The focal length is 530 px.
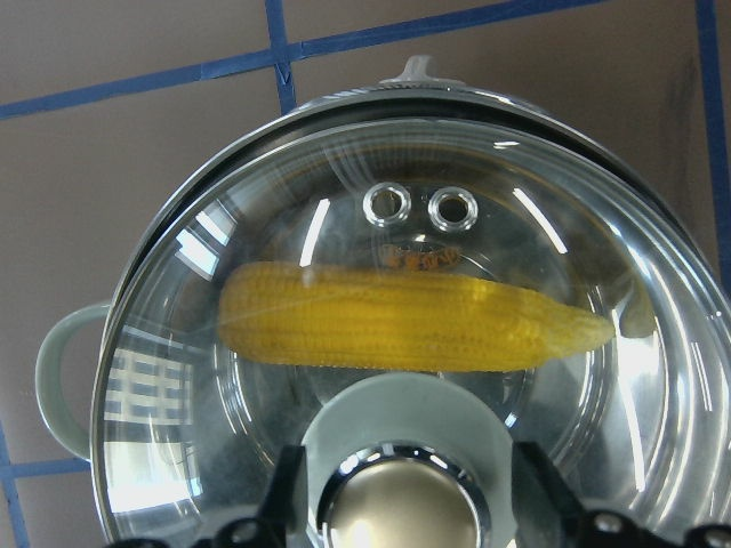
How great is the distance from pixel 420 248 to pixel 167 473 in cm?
14.5

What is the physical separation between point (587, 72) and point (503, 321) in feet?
0.544

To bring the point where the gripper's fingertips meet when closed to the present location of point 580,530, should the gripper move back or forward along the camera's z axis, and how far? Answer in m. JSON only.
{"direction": "back", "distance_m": 0.053}

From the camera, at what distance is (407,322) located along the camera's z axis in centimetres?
22.9

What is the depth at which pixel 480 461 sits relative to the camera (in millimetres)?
149

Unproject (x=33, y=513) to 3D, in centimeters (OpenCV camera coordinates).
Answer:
(-23.7, 17.0, 36.7)

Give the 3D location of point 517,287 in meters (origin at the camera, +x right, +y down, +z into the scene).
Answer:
(0.065, 0.007, 0.236)

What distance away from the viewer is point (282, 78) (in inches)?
12.47

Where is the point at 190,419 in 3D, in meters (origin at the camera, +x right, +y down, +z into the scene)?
(-0.080, 0.066, 0.232)

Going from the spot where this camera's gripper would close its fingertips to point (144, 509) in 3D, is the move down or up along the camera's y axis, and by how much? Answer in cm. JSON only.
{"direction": "down", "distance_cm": 3.6}

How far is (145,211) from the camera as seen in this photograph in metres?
0.334

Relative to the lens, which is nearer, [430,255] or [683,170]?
[430,255]

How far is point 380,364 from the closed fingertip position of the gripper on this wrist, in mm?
81

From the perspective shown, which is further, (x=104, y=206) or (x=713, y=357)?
(x=104, y=206)

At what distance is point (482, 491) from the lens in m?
0.144

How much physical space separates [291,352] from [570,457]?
0.148m

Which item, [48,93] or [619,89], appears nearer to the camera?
[619,89]

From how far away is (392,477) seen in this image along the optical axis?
0.140 metres

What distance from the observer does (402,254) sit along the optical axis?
0.238 metres

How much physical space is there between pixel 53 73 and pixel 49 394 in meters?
0.217

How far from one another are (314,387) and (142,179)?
17.6 centimetres

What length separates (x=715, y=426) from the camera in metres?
0.187

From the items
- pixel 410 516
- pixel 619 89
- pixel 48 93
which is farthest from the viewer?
pixel 48 93

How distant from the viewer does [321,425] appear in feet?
0.524

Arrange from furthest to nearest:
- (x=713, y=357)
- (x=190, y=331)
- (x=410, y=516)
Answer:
(x=190, y=331) > (x=713, y=357) > (x=410, y=516)

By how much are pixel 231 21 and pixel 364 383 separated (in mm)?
254

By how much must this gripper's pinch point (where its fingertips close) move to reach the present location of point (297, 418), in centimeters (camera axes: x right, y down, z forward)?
(-4.9, 1.6, 11.1)
